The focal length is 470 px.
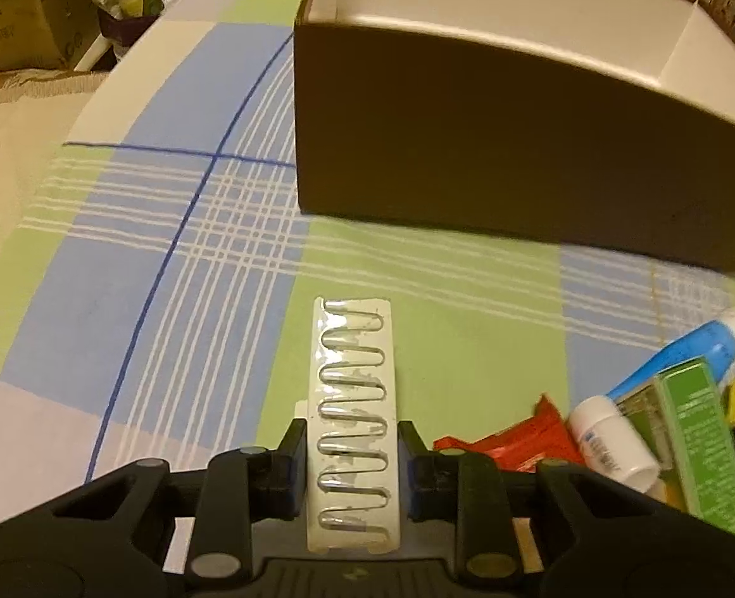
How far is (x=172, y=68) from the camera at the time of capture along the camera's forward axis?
321 mm

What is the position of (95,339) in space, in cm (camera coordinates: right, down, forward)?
(-13.7, 1.9, 21.0)

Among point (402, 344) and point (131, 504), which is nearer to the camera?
point (131, 504)

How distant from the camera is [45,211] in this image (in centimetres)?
24.6

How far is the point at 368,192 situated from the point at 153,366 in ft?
0.452

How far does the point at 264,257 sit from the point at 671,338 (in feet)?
0.795

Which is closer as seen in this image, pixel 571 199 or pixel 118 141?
pixel 571 199

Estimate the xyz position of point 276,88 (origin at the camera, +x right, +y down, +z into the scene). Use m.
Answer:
(-0.064, -0.153, 0.314)

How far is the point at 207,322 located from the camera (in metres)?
0.222

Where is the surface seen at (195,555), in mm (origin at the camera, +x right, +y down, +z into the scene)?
(-26, 38, 60)

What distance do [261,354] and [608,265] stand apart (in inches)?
8.25

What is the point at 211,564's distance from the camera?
58 mm

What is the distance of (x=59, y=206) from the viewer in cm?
24.9

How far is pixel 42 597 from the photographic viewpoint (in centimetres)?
4.2

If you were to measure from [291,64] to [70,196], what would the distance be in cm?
19.0

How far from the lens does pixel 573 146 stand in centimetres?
19.9

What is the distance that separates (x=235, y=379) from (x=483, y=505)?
0.155 meters

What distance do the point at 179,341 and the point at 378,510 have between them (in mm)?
139

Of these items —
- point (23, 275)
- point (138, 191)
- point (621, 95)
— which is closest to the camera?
point (621, 95)

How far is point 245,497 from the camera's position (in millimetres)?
80

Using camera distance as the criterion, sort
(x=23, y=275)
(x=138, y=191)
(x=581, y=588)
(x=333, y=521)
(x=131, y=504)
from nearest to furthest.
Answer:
(x=581, y=588) → (x=131, y=504) → (x=333, y=521) → (x=23, y=275) → (x=138, y=191)

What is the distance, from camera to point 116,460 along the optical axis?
0.181m

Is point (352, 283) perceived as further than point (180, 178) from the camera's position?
No
